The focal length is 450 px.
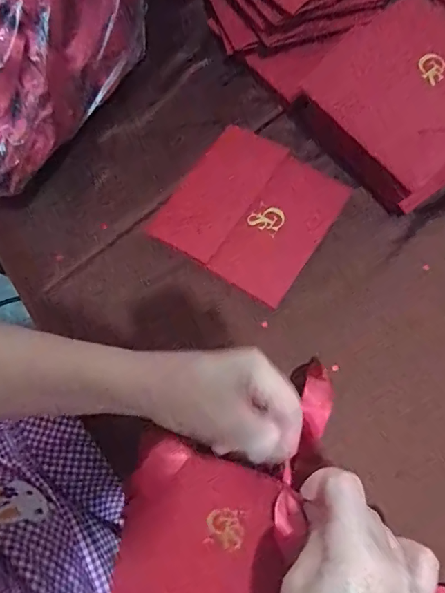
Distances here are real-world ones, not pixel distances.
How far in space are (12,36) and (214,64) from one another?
8.22 inches

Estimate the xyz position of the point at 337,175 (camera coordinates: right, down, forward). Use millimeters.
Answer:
(107, -113, 417)

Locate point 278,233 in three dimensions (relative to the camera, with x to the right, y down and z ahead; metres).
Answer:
(0.051, -0.057, 0.407)

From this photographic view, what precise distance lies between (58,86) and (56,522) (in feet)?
1.185

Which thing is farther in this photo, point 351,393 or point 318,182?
point 318,182

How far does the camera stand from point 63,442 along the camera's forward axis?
16.11 inches

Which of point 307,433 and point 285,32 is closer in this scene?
point 307,433

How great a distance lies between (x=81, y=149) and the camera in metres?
0.435

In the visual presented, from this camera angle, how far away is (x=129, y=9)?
40.1cm

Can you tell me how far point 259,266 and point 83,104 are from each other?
0.222 metres

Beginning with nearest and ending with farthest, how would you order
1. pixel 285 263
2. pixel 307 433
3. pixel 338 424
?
pixel 307 433 < pixel 338 424 < pixel 285 263

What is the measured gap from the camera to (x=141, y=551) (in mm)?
317

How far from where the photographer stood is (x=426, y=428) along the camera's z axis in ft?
1.187

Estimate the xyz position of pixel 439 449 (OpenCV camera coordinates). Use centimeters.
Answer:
(17.4, 12.2, 35.8)

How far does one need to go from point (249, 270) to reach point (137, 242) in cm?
10.6

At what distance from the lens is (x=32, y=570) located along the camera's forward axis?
324 millimetres

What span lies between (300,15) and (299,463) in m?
0.381

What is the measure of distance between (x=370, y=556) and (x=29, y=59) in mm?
387

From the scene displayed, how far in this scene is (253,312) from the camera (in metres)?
0.385

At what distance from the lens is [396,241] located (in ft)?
1.342

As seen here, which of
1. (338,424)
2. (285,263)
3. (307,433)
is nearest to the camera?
(307,433)

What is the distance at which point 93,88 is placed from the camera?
1.357 ft
